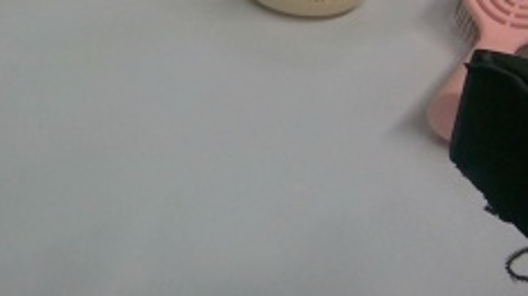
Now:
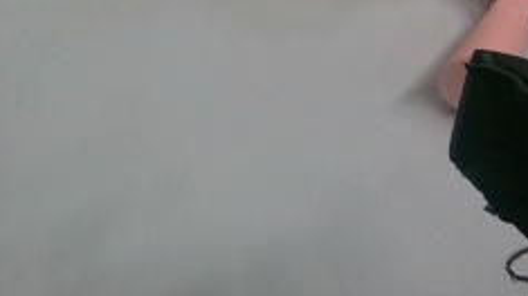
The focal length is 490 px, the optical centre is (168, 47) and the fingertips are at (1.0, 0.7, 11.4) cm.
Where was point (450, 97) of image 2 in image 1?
[440, 126]
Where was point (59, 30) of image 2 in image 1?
[74, 57]
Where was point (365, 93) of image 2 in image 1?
[360, 123]
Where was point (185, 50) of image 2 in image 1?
[193, 80]
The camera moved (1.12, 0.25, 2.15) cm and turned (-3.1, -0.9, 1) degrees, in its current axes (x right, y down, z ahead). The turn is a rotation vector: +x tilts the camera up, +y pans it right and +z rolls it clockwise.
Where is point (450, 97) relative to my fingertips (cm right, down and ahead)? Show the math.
In image 1: (440, 126)
Lens distortion: small
With the camera's turn undone = (440, 126) rotated by (3.1, 0.9, -1) degrees = (449, 95)
Parallax in y = 95 − 97 = -2 px, too small to triangulate
Depth ≈ 23.9 cm
Right of the camera ≈ 13.9 cm
Down from the camera ≈ 2.5 cm
From the fingertips = (right, down, depth) − fingertips = (13.9, 2.5, 23.9) − (1.0, 0.7, 11.4) = (12.9, 1.8, 12.5) cm
Is that point where the fingertips would close? no
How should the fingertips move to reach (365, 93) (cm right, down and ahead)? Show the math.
In image 1: (360, 123)
Lens distortion: small
With the camera's turn undone = (360, 123) rotated by (3.1, 0.9, -1) degrees = (369, 93)
Parallax in x = 369 − 365 = 4 px, too small to triangulate
Depth ≈ 25.4 cm
Right of the camera = (x − centre x) × depth ÷ focal length = (365 − 168) × 25.4 ÷ 490 = 10.2 cm
Down from the camera = (y − centre y) × depth ÷ focal length = (93 − 47) × 25.4 ÷ 490 = 2.4 cm
From the fingertips = (right, down, depth) − fingertips = (10.2, 2.4, 25.4) − (1.0, 0.7, 11.4) = (9.2, 1.7, 14.0) cm
Is that point where the fingertips would close? no
